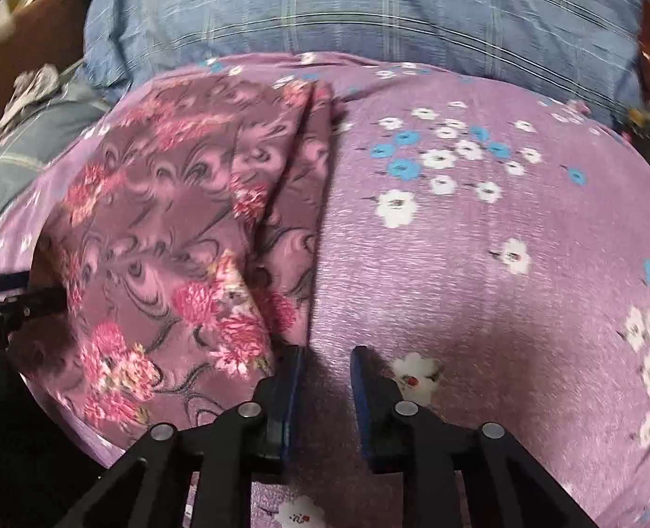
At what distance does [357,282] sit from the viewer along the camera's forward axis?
13.0 cm

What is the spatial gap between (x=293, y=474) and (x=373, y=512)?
0.033 meters

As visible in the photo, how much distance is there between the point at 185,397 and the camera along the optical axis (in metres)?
0.093

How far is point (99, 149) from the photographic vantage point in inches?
7.45

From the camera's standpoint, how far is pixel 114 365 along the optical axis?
9.8cm

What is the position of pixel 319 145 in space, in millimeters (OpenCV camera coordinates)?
(-3, -73, 172)

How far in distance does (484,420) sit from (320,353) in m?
0.072

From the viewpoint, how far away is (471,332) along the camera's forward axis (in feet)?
0.361

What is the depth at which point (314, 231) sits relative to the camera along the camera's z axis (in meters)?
0.145

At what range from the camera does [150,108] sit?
0.732 feet

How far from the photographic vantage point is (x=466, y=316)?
0.375 ft

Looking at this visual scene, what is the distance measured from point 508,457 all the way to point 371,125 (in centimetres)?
22.1

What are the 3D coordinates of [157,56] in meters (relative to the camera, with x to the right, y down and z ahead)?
(-0.321, -0.410, 0.398)

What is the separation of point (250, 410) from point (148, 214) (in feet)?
0.405

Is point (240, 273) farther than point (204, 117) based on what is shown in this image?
No

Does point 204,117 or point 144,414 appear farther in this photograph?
point 204,117

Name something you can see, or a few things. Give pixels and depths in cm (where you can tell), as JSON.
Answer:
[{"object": "blue checked pillow", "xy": [364, 6]}, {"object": "sheet", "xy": [482, 262], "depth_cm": 12.8}]

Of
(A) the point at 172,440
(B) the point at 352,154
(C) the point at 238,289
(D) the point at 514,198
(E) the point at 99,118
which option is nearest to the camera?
(A) the point at 172,440
